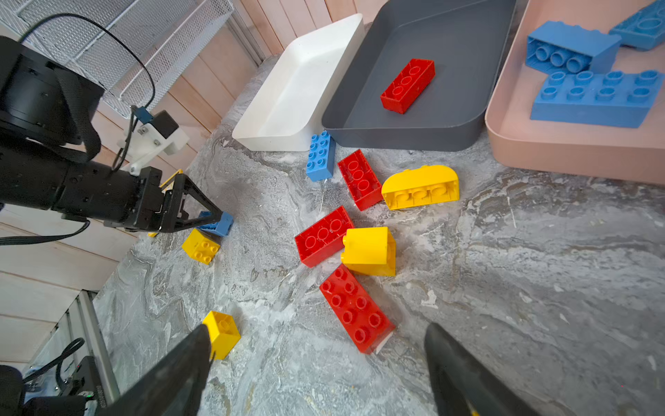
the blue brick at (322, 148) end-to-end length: 67 mm
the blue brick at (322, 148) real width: 35 mm
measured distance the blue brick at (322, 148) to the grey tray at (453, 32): 241 mm
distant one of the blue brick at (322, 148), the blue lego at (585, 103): The blue brick
